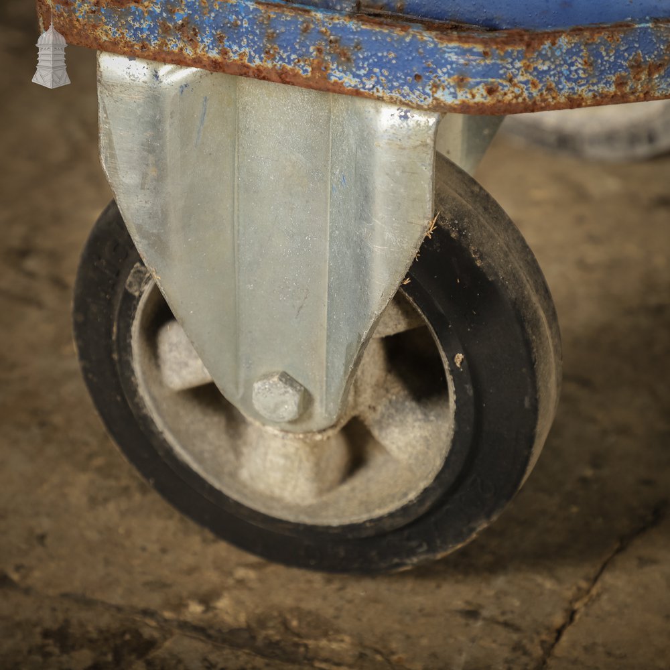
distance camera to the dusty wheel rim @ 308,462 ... 64.7 centimeters.
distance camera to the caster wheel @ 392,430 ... 63.7 centimeters.
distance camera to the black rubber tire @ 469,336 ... 58.3 centimeters.
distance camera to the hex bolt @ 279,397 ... 60.5 centimeters.
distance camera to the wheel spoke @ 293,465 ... 65.0 centimeters.
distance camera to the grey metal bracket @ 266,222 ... 57.6 centimeters.
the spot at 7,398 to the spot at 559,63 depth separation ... 27.3 centimeters.
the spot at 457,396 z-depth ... 59.5 centimeters.
